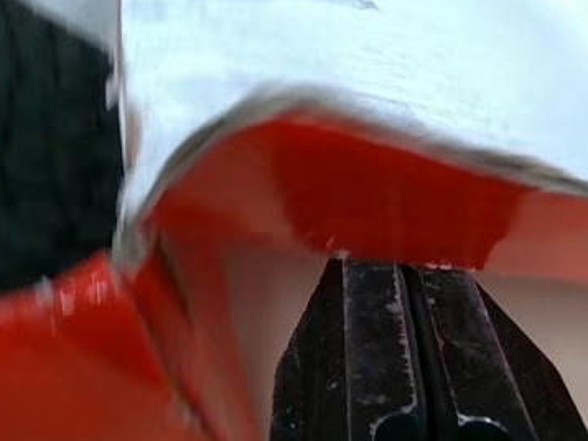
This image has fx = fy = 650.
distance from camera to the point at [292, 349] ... 2.8 inches
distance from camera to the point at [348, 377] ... 2.5 inches
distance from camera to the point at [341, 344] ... 2.6 inches
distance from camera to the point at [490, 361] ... 2.6 inches
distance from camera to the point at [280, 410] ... 2.5 inches
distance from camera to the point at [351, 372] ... 2.5 inches
